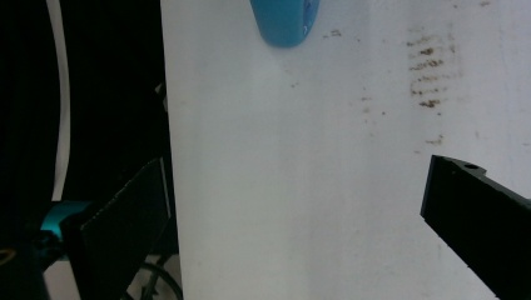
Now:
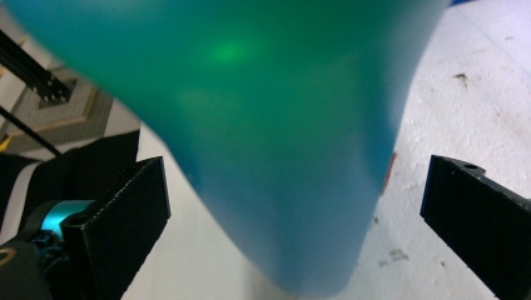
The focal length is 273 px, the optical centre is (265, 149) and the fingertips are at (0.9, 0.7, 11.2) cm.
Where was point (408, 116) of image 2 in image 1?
out of view
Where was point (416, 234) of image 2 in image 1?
[350, 22]
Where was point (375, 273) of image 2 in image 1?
[319, 41]
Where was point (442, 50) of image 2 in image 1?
out of view
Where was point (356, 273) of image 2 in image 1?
[309, 40]
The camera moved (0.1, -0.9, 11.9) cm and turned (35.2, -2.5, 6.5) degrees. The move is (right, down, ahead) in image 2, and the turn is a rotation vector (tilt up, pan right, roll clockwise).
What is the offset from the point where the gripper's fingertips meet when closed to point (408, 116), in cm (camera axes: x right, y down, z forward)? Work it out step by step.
Same point in image 1: out of view, so can't triangulate
Depth by eye ≈ 19.0 cm
Right of the camera = (x − centre x) × depth ÷ focal length = (408 − 265) × 19.0 ÷ 273 = 10.0 cm
Down from the camera = (y − centre y) × depth ÷ focal length = (116 − 149) × 19.0 ÷ 273 = -2.3 cm
From the fingertips = (right, down, depth) − fingertips = (10.0, -2.3, 19.0) − (0.9, 0.7, 11.2) = (9.1, -3.0, 7.8) cm
Would closing now pinch that exact spot? no
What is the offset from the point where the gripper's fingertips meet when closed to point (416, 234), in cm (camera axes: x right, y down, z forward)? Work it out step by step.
Same point in image 1: (350, 22)
Lens distortion: small
With the camera's turn undone = (350, 22) rotated by (-35.2, 2.5, -6.5) degrees = (351, 189)
Shift in x = 351 − 416 = -65 px
Pixels from centre = 351 − 265 = 86 px
Depth = (focal length × move right − pixels from centre × move ahead) ÷ shift = (273 × 0.1 − 86 × 11.9) ÷ (-65) = (27.3 − 1023.4) ÷ (-65) = -996.1 ÷ (-65) = 15.3 cm
Right of the camera = (x − centre x) × depth ÷ focal length = (416 − 265) × 15.3 ÷ 273 = 8.5 cm
Down from the camera = (y − centre y) × depth ÷ focal length = (234 − 149) × 15.3 ÷ 273 = 4.8 cm
From the fingertips = (right, down, depth) − fingertips = (8.5, 4.8, 15.3) − (0.9, 0.7, 11.2) = (7.6, 4.1, 4.1) cm
Would closing now pinch that exact spot? no
